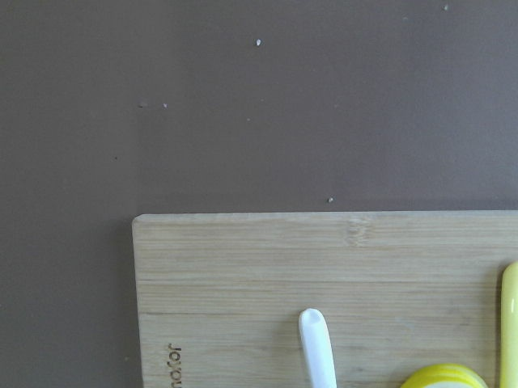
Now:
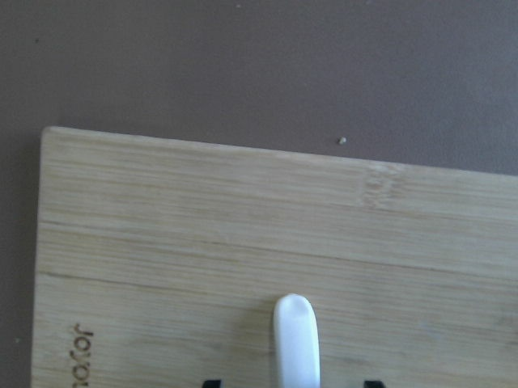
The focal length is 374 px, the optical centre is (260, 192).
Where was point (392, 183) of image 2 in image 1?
[366, 229]
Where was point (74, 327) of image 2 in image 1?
[168, 346]
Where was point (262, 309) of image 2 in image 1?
[291, 321]
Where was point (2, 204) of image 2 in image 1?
[106, 268]
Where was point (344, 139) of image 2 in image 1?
[331, 198]
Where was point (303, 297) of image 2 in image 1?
[317, 309]
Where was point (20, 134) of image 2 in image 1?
[112, 220]
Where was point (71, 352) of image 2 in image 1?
[168, 362]
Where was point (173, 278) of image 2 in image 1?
[229, 307]
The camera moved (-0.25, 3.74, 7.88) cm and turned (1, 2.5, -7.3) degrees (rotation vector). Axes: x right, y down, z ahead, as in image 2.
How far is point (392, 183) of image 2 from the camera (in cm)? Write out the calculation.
In image 1: (366, 229)
Lens distortion: small
Corrected for the turn = (366, 229) rotated by (-1, -2.5, 7.3) degrees = (343, 247)
Parallax in y = 247 - 183 = 64 px
Pixels from centre = 247 - 192 = 55 px
Depth = (focal length × move down - pixels from centre × move ahead) / parallax = (374 × 3.74 - 55 × 7.88) / 64 = (1398.76 - 433.4) / 64 = 965.36 / 64 = 15.1 cm
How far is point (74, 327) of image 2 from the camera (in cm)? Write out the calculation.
In image 1: (168, 346)
Lens distortion: small
Corrected for the turn = (168, 346) rotated by (-1, -2.5, 7.3) degrees = (130, 341)
Parallax in x = 130 - 74 = 56 px
Pixels from centre = 130 - 260 = -130 px
Depth = (focal length × move right - pixels from centre × move ahead) / parallax = (374 × (-0.25) - (-130) × 7.88) / 56 = (-93.5 - (-1024.4)) / 56 = 930.9 / 56 = 16.6 cm
